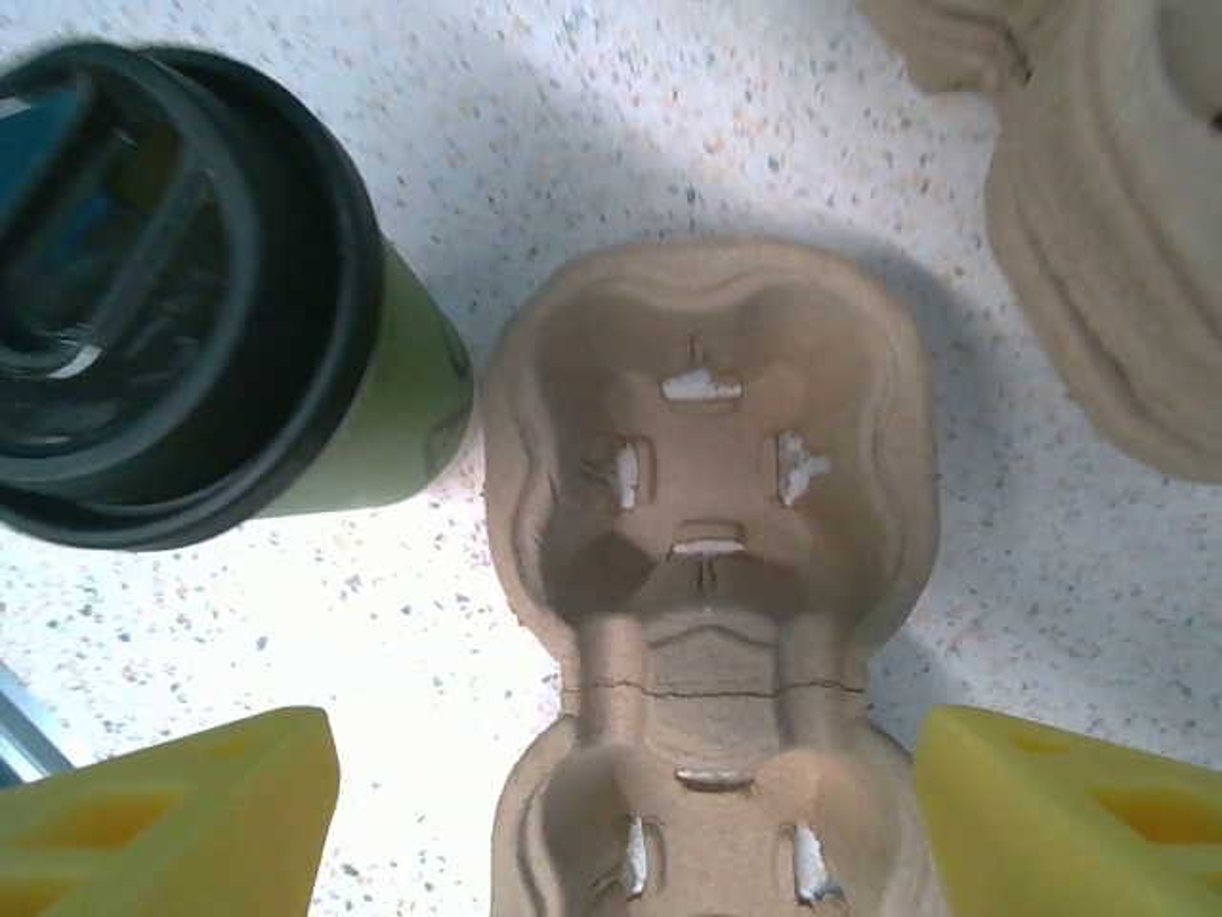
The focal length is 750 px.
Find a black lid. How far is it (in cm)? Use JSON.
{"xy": [193, 247], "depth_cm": 11.3}
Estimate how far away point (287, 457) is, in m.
0.122
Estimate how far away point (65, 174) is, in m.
0.118
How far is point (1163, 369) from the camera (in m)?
0.133
